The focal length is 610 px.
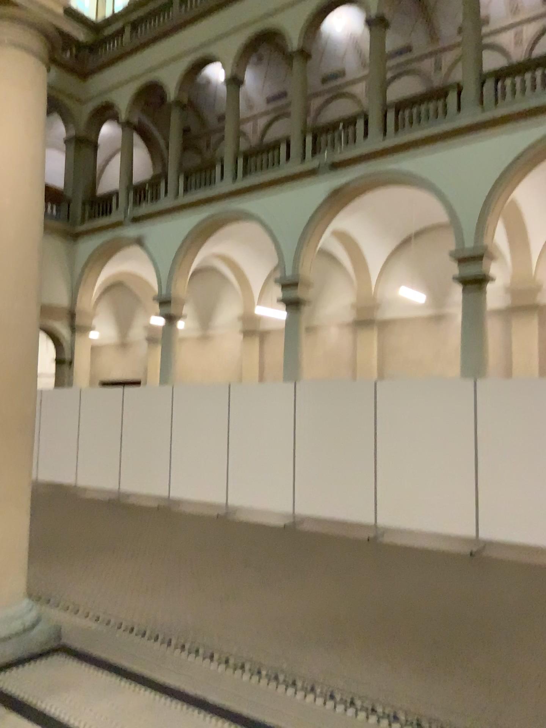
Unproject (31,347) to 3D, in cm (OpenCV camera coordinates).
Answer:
(-160, -10, 401)

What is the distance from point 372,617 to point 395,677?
66cm

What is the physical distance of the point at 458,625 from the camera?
13.4 ft

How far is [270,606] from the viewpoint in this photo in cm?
444

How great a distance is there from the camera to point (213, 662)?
12.2 feet

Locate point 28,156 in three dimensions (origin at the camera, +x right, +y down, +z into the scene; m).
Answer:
(-1.63, -1.37, 4.05)

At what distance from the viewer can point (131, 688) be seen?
3.47m

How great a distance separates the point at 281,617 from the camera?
14.0 ft

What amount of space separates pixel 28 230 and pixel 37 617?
2485 mm

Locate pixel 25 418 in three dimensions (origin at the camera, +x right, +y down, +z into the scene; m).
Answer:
(-1.62, 0.37, 3.96)

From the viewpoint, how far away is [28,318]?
3.99 meters

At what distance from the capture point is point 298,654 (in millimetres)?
3818

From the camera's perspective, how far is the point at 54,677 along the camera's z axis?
3475mm

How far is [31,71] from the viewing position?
414cm
